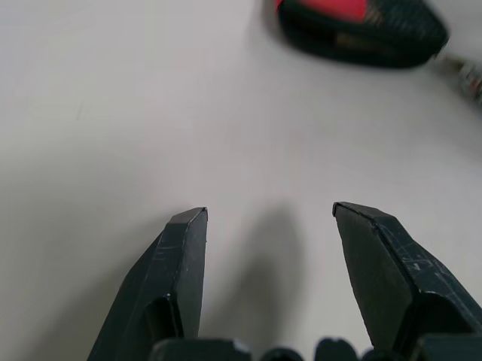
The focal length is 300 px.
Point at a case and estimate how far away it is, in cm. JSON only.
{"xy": [362, 26], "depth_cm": 18.5}
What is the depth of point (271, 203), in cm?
13.5
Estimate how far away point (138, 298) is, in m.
0.061
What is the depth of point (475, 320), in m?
0.056
